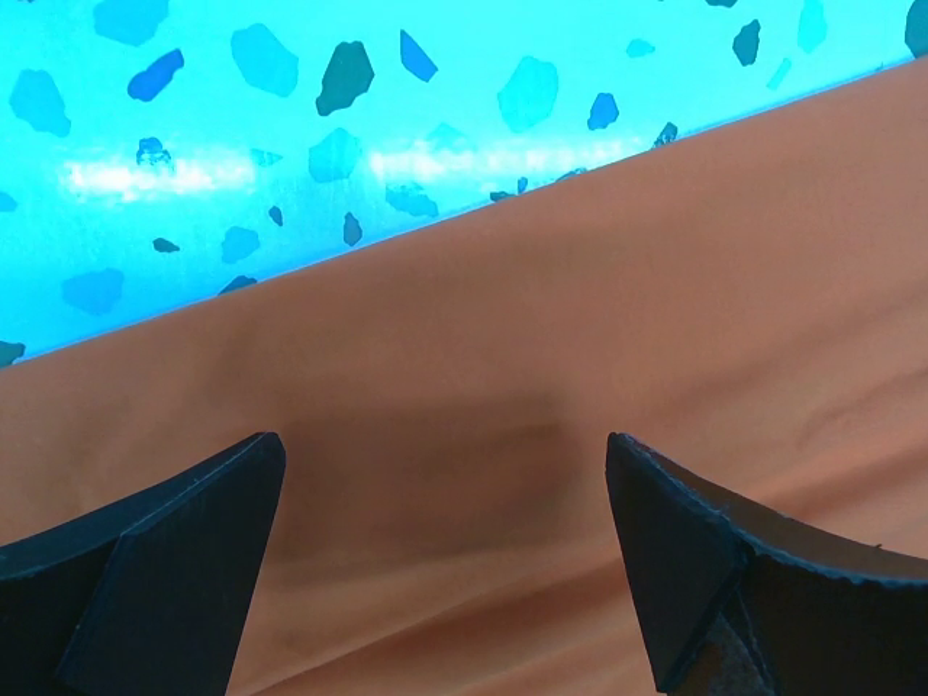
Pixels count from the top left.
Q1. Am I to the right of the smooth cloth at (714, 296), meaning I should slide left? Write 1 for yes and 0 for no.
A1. 0

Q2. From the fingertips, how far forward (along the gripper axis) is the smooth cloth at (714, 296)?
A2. Roughly 4.7 centimetres

